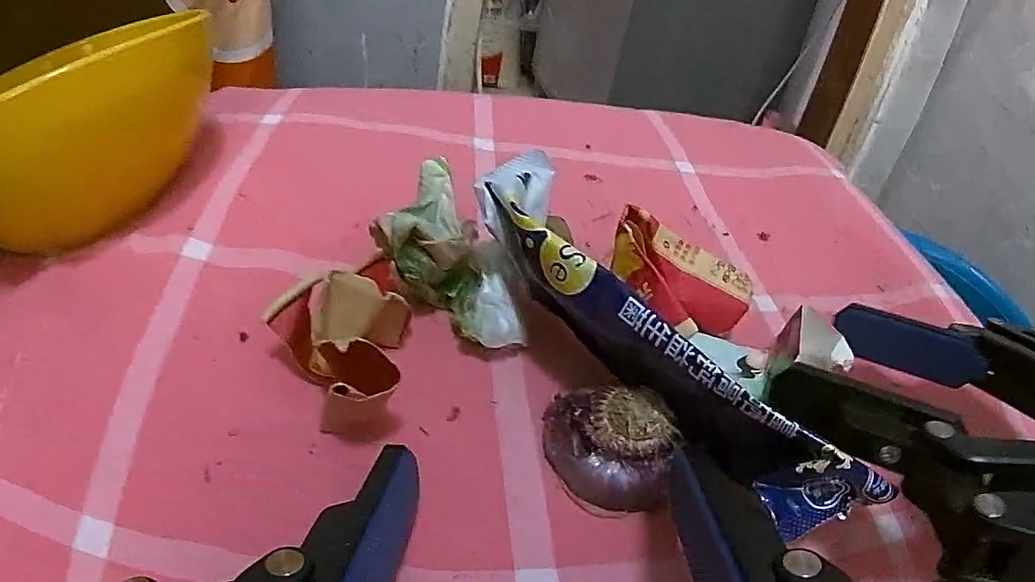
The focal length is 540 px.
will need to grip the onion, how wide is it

34mm

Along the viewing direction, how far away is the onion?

128mm

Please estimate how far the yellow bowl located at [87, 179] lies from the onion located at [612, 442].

184mm

